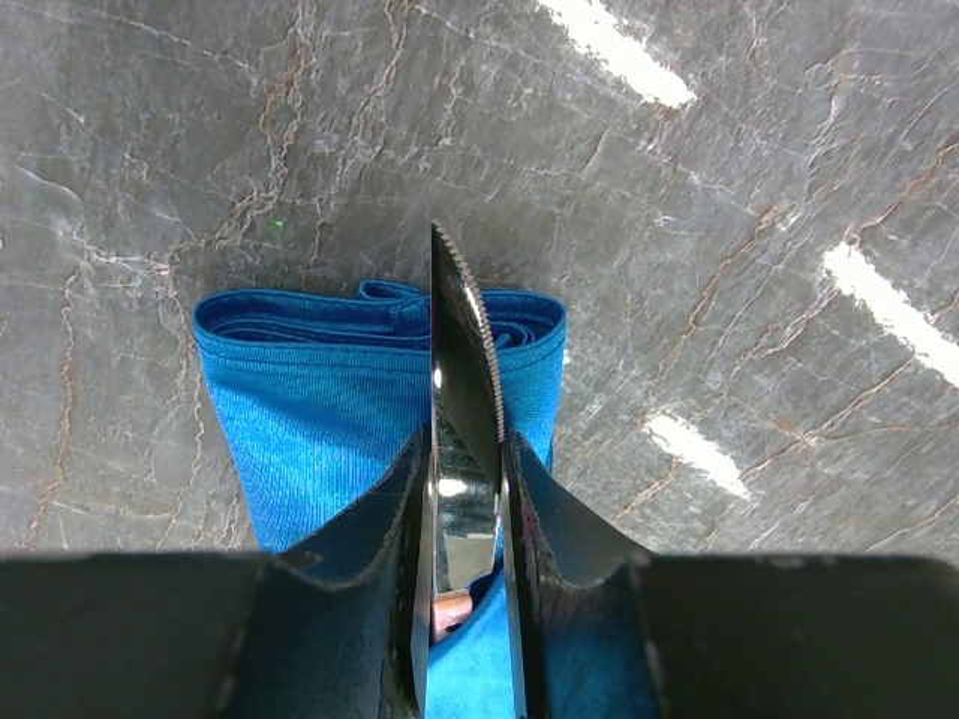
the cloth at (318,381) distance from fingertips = 4.1 cm
